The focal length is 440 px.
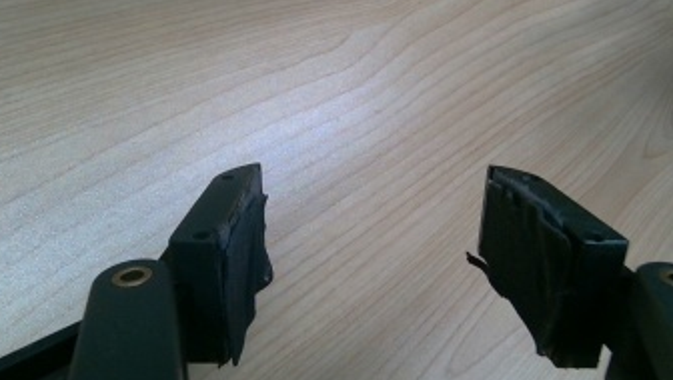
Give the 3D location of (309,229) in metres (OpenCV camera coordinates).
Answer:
(-0.009, 0.013, 0.149)

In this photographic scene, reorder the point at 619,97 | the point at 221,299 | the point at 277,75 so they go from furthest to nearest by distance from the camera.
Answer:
the point at 619,97 → the point at 277,75 → the point at 221,299

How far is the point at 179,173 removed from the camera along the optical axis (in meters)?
0.14

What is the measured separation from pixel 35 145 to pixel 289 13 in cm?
10.4

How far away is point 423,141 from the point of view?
183mm

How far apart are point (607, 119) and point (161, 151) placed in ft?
0.78

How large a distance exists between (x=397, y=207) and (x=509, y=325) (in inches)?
2.55

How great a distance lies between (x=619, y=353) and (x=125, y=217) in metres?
0.12

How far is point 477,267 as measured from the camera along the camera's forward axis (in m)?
0.17

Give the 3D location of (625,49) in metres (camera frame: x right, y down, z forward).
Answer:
(0.186, -0.091, 0.280)

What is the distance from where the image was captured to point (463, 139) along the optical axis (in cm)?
19.4

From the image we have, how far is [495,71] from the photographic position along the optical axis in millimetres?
218

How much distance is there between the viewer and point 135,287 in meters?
0.06

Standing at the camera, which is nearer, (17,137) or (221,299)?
(221,299)

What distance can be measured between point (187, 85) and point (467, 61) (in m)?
0.13

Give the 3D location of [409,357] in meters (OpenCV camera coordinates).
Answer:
(0.025, 0.058, 0.149)

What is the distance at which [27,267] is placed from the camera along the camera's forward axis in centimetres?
11.3

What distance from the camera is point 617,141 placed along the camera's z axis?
0.794 ft

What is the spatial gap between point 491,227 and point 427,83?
0.11m

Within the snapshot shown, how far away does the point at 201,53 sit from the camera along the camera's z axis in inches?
6.06

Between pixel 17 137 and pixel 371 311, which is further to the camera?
pixel 371 311

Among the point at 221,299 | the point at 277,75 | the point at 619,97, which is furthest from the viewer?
the point at 619,97
